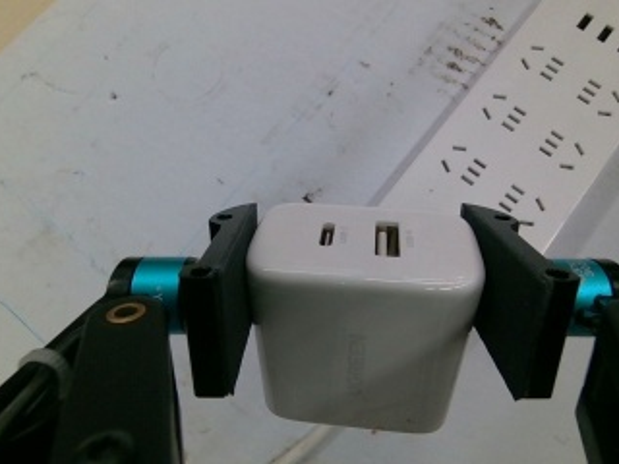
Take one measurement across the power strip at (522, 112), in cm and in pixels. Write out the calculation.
Real span ≈ 8.7 cm
Opposite edges: (478, 79), (600, 171)
Span in pixels = sqrt((600 - 478)^2 + (171 - 79)^2) = 153 px
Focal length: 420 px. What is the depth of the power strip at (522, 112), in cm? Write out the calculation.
Distance from the camera = focal length * real span / span in pixels = 420 * 8.7 / 153 = 23.9 cm
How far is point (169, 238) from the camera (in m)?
0.26
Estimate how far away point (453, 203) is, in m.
0.23
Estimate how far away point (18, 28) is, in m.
0.31
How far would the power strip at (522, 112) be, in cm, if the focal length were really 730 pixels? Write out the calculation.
Distance from the camera = focal length * real span / span in pixels = 730 * 8.7 / 153 = 41.5 cm
